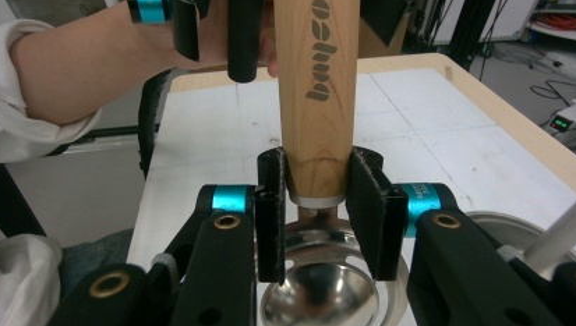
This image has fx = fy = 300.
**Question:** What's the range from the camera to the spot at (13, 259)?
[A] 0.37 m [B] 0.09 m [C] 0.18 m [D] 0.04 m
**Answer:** [A] 0.37 m

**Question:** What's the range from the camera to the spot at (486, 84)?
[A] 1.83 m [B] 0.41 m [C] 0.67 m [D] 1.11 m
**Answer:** [A] 1.83 m

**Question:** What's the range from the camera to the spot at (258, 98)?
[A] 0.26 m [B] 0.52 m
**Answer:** [B] 0.52 m

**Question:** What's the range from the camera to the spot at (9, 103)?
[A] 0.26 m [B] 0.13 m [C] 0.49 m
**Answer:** [A] 0.26 m

